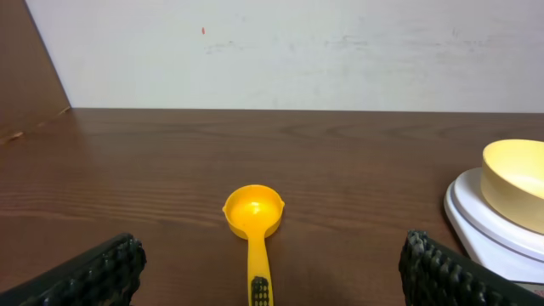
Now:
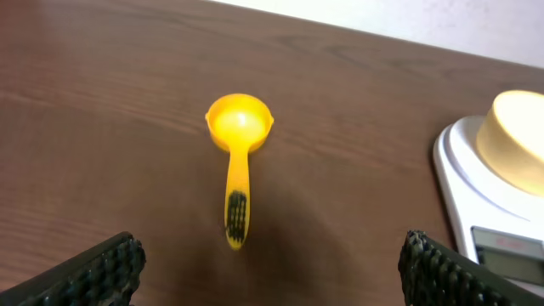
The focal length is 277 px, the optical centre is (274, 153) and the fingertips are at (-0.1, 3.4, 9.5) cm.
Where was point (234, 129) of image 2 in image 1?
[249, 217]
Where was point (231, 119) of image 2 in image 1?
[246, 208]
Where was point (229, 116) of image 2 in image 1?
[244, 206]
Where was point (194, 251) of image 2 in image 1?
out of view
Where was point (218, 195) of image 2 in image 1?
[240, 282]
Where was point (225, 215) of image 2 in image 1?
[249, 302]
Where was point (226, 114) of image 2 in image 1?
[241, 205]
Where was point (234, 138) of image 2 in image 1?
[250, 225]
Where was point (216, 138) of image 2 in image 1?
[234, 228]
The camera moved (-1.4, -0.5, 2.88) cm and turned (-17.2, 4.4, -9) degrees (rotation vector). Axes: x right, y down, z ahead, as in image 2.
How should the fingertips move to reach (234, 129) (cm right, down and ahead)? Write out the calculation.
Match in image 1: (249, 217)
Lens distortion: small
With the camera's turn undone = (249, 217) rotated by (17.2, -4.4, 9) degrees = (225, 127)
Parallax in x = 225 − 234 = -9 px, too small to triangulate
Depth ≈ 29.0 cm
Right of the camera = (x − centre x) × depth ÷ focal length = (234 − 274) × 29.0 ÷ 277 = -4.2 cm
Down from the camera = (y − centre y) × depth ÷ focal length = (129 − 153) × 29.0 ÷ 277 = -2.5 cm
From the fingertips = (right, down, depth) − fingertips = (-4.2, -2.5, 29.0) − (-0.1, 3.4, 9.5) = (-4.1, -5.9, 19.5) cm
Between the fingers? no
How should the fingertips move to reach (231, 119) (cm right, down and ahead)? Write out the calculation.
Match in image 1: (246, 208)
Lens distortion: small
With the camera's turn undone = (246, 208) rotated by (17.2, -4.4, 9) degrees = (223, 118)
Parallax in x = 223 − 231 = -8 px, too small to triangulate
Depth ≈ 29.4 cm
Right of the camera = (x − centre x) × depth ÷ focal length = (231 − 274) × 29.4 ÷ 277 = -4.6 cm
Down from the camera = (y − centre y) × depth ÷ focal length = (119 − 153) × 29.4 ÷ 277 = -3.6 cm
From the fingertips = (right, down, depth) − fingertips = (-4.6, -3.6, 29.4) − (-0.1, 3.4, 9.5) = (-4.5, -7.0, 19.9) cm
Between the fingers? no
